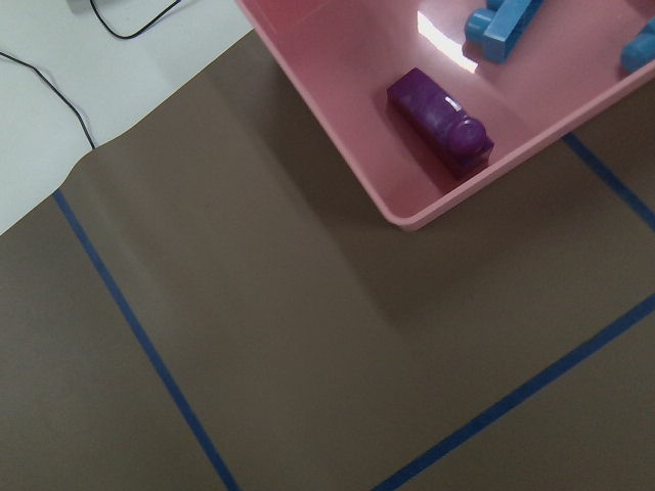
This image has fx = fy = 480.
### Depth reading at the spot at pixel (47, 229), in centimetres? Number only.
47.2

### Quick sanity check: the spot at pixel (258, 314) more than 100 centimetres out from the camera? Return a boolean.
false

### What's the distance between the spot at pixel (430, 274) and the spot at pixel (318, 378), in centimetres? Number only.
12.7

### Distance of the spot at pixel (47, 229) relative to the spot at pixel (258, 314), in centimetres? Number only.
23.7

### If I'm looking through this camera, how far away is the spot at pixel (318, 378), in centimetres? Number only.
39.8

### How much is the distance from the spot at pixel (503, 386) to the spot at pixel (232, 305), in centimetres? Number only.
23.4

